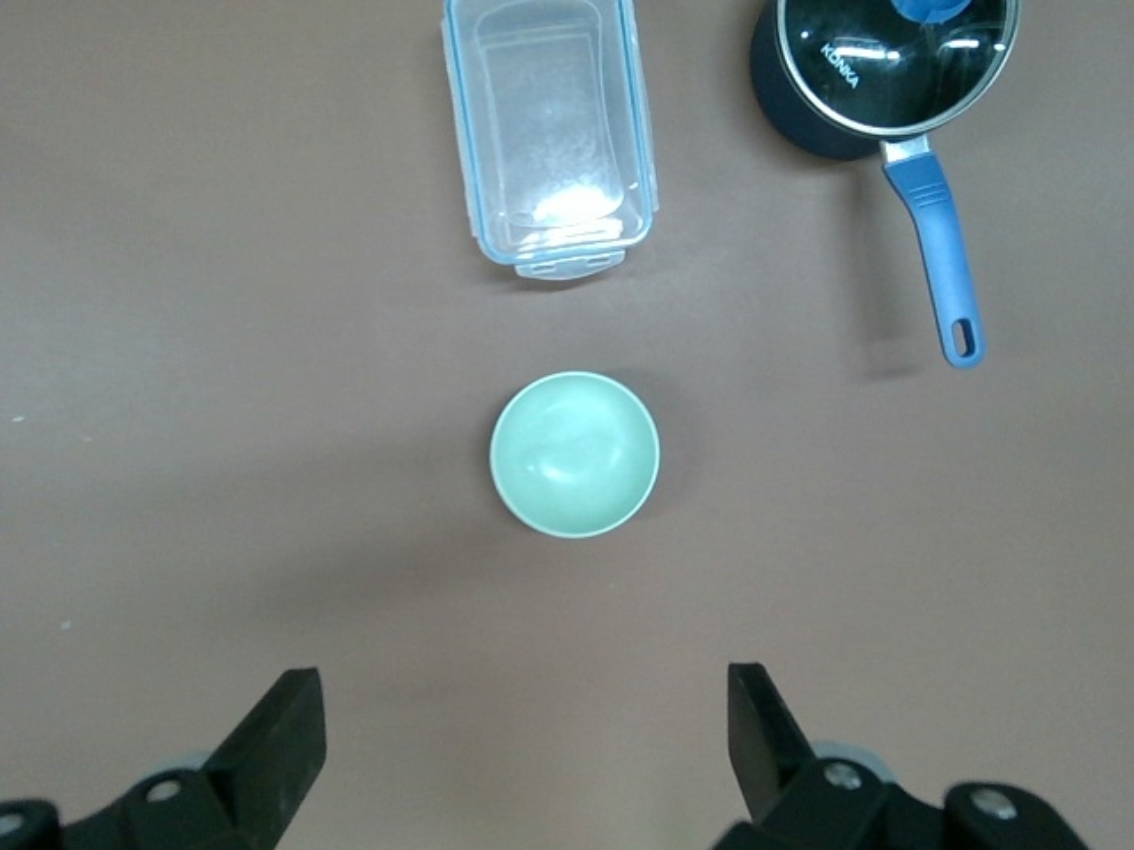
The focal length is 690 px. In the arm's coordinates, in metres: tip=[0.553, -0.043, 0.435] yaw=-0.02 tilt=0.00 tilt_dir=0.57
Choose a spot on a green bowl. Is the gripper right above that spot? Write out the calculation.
Green bowl: pixel (576, 450)
Spot straight below the gripper: (552, 440)
Offset right in the picture: about 0.020 m
Offset up in the picture: about -0.009 m
Picture right, in the arm's axes = (cos(yaw), sin(yaw)) = (cos(-0.02), sin(-0.02)) = (1.000, -0.020)
Picture up, in the arm's axes = (-sin(yaw), cos(yaw)) = (0.020, 1.000)
Move = offset right * picture right + offset up * picture up = 0.020 * (1.000, -0.020) + (-0.009) * (0.020, 1.000) = (0.020, -0.009) m
Goal = tip + move = (0.553, -0.043) + (0.020, -0.009) = (0.573, -0.052) m
Distance to move = sqrt(0.020^2 + (-0.009)^2) = 0.022 m
Lined up (within 0.02 m)? 0.022 >= 0.02, so no
